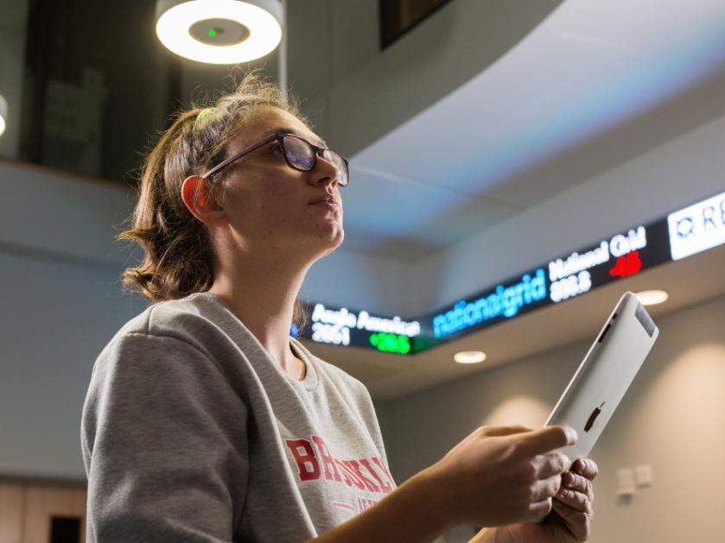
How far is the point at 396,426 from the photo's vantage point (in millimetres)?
7851

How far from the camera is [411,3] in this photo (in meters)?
5.30

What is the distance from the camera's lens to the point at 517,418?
263 inches

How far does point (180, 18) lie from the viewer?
3667mm

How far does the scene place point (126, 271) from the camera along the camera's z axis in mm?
1636

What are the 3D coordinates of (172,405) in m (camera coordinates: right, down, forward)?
(-0.21, 0.15, 1.09)

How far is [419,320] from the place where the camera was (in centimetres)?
650

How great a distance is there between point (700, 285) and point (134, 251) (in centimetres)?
345

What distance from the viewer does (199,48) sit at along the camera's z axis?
3.81 metres

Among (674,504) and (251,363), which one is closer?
(251,363)

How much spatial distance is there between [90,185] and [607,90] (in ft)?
10.9

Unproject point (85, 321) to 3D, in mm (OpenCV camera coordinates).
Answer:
(-1766, 319, 6154)

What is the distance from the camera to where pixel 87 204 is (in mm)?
6174

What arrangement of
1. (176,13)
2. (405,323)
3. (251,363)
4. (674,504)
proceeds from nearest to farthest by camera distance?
(251,363) < (176,13) < (674,504) < (405,323)

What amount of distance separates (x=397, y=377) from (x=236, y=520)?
6.04 meters

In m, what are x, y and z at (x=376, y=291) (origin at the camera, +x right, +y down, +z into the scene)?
(0.10, 0.14, 6.85)

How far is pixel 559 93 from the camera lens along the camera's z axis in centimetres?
470

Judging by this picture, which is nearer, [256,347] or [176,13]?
[256,347]

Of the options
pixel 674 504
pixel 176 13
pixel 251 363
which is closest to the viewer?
pixel 251 363

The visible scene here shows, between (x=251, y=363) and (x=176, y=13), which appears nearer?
(x=251, y=363)

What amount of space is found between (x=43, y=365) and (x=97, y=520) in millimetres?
5183

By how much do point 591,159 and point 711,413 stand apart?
1.55 m

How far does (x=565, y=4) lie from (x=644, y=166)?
1669 millimetres
